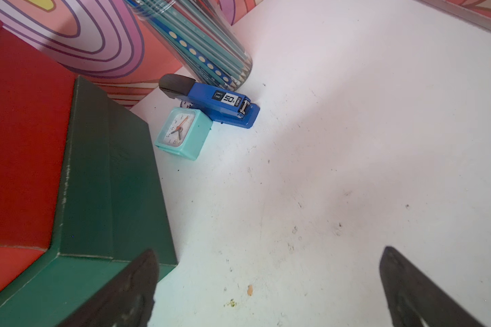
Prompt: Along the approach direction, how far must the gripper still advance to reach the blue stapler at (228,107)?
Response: approx. 0.199 m

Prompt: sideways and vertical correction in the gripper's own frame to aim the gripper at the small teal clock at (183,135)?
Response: left by 0.119 m, down by 0.052 m

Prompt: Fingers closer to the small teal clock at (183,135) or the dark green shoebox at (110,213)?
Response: the dark green shoebox

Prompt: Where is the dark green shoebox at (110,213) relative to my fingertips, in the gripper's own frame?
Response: left by 0.152 m, down by 0.072 m, forward by 0.096 m

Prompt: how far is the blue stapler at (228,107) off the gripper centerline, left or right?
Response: left by 0.055 m

